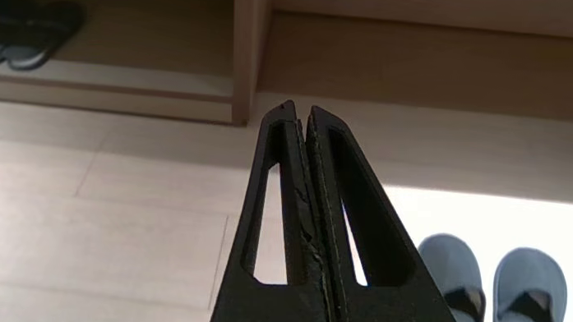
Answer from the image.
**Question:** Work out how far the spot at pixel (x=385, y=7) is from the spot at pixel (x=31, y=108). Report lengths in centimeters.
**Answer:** 96.5 cm

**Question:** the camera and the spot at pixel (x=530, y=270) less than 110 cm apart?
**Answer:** yes

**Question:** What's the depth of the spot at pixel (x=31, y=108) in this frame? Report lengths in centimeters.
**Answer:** 114.1 cm

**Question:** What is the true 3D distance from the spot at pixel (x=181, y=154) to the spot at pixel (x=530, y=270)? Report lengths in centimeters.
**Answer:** 66.6 cm

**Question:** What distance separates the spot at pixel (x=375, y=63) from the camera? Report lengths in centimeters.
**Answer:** 135.3 cm

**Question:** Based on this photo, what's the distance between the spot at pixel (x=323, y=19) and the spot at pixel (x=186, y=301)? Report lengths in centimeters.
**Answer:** 93.8 cm

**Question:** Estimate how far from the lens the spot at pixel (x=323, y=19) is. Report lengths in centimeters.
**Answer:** 149.2 cm

